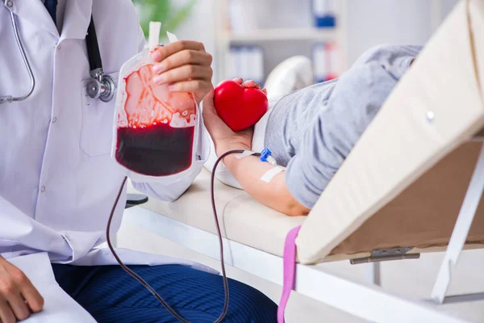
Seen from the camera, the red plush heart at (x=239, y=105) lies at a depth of 62in.
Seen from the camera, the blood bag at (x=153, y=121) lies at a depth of 51in.
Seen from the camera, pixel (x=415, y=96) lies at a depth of 40in.
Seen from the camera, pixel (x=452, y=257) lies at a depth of 44in.
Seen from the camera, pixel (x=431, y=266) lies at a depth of 93in.
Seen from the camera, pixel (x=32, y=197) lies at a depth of 54in.
